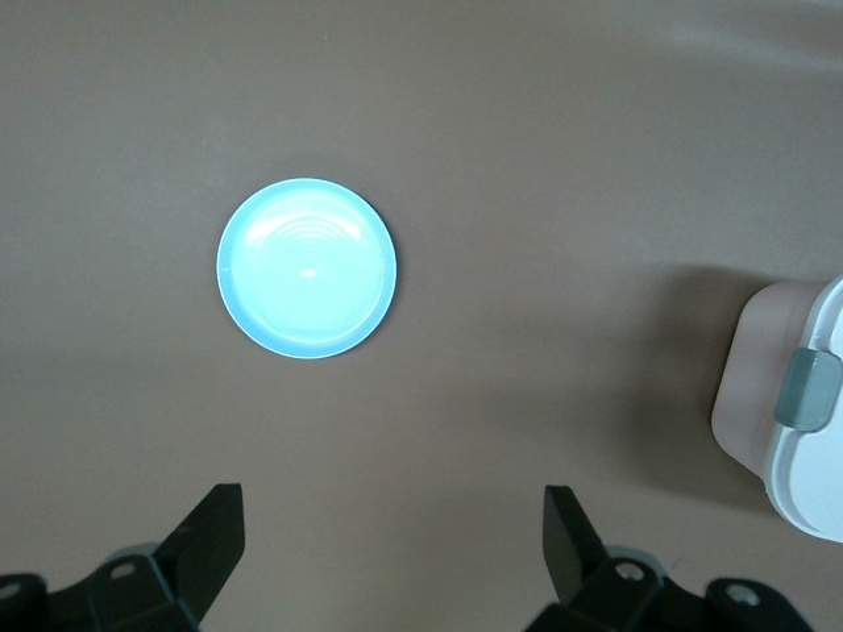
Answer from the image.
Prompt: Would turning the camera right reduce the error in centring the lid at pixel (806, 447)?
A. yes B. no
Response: A

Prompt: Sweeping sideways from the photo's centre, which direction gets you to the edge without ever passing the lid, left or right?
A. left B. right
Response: A

